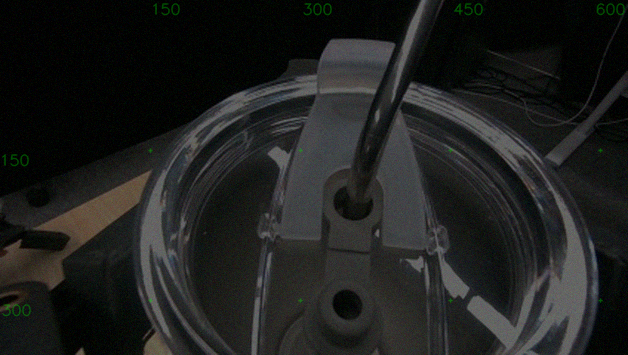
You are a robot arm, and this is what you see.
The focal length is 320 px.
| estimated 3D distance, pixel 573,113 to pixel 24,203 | 249 cm |
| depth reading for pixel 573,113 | 167 cm |
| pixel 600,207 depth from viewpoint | 130 cm |
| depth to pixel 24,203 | 114 cm |
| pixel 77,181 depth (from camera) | 123 cm |
